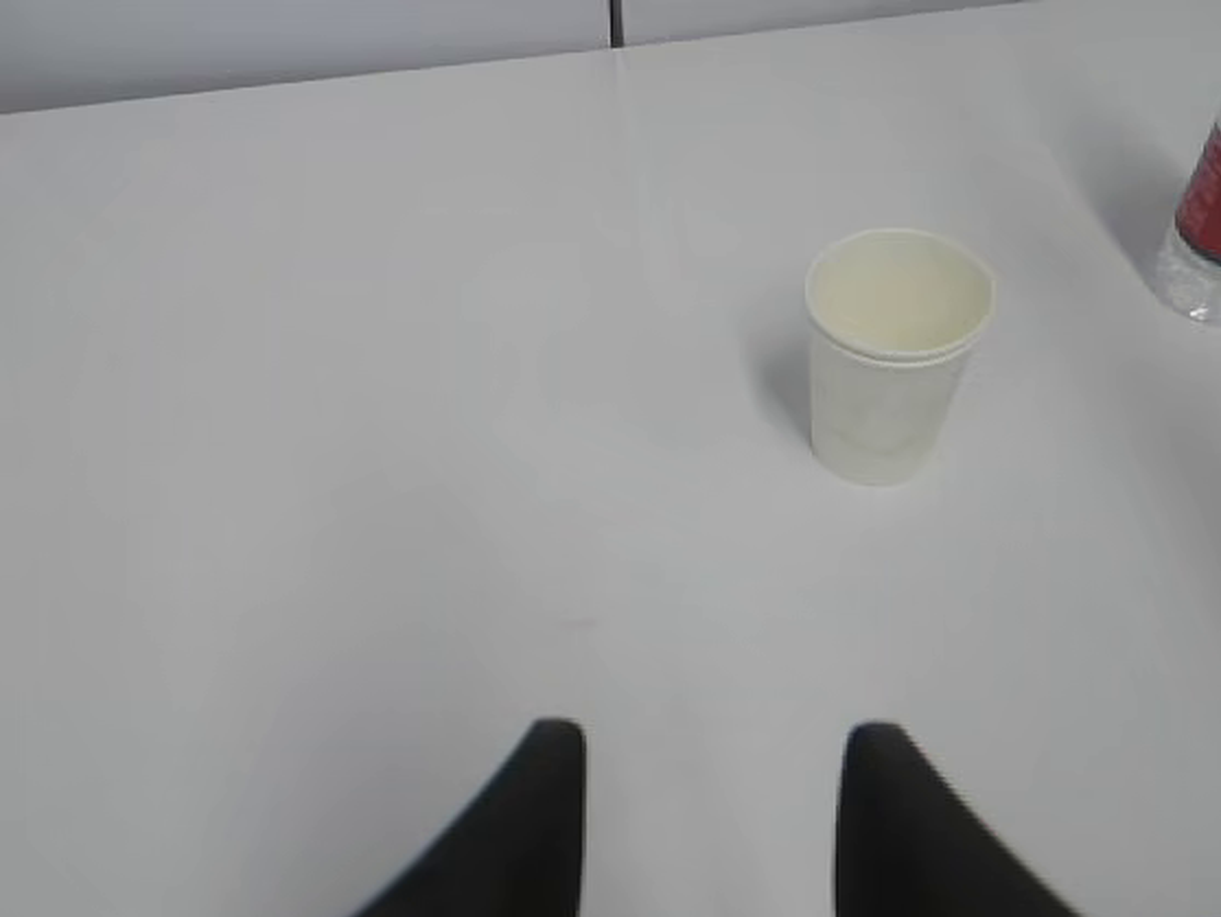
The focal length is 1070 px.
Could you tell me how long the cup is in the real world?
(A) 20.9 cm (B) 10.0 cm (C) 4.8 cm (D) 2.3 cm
(B) 10.0 cm
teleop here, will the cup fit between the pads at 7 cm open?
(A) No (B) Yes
(B) Yes
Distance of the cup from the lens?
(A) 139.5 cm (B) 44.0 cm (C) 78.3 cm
(B) 44.0 cm
